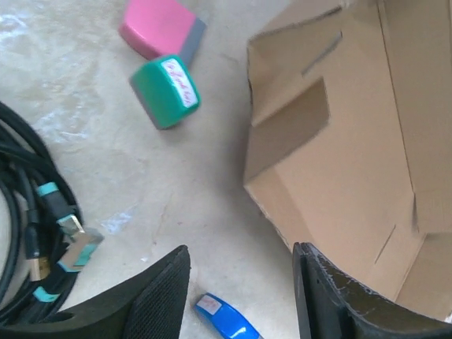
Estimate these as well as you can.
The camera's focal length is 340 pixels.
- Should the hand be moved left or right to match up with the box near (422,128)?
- Easy: right.
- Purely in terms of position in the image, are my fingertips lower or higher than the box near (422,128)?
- The fingertips are lower in the image.
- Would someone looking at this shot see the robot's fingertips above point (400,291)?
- Yes.
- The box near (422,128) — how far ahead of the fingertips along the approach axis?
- About 21.7 centimeters, forward only.
